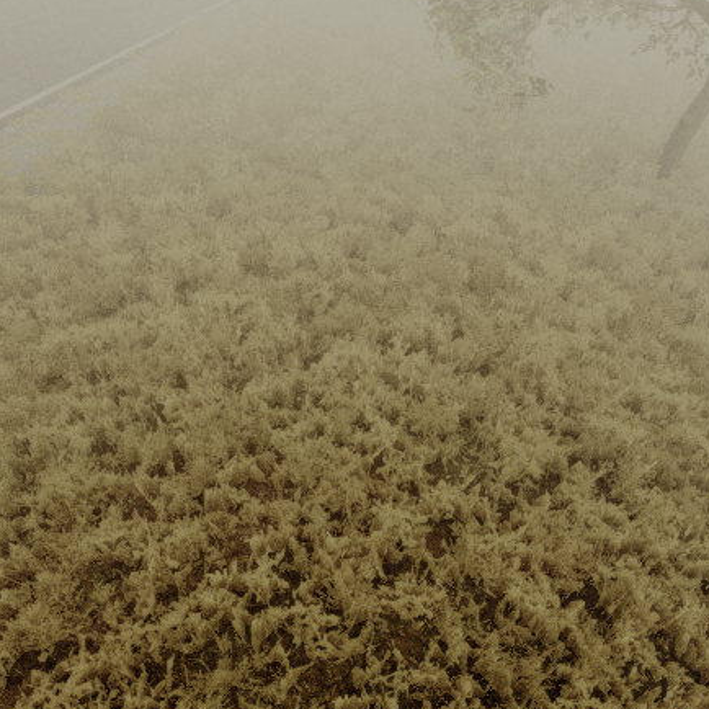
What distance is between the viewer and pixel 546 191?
10.1 metres

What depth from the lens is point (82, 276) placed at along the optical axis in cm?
734

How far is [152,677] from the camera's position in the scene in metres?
4.62

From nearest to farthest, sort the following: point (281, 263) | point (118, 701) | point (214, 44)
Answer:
point (118, 701), point (281, 263), point (214, 44)

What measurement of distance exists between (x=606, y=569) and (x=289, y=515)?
308 centimetres

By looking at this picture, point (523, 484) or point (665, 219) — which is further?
point (665, 219)

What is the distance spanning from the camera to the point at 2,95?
12111 mm

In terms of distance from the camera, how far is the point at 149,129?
11.1 meters

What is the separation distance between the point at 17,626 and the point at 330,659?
98.0 inches

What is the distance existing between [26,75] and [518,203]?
1227 cm

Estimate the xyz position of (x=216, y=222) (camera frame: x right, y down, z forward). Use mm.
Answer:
(-2334, -2287, 9079)

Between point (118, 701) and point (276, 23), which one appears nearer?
point (118, 701)

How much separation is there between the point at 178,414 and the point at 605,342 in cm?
592

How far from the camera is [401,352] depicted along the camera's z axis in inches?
270

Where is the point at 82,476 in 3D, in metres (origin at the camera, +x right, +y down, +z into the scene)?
(-2.53, 1.13, 5.19)

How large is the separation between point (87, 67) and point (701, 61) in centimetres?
2157

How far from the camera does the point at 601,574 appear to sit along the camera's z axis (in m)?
5.14

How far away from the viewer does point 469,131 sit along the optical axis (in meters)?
11.8

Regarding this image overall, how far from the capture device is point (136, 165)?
34.1 ft

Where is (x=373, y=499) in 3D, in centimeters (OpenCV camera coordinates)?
(21, 142, 529)

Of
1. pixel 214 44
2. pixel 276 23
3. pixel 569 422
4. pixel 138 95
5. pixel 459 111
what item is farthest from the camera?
pixel 276 23

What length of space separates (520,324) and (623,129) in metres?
9.15

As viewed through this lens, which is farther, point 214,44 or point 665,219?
point 214,44
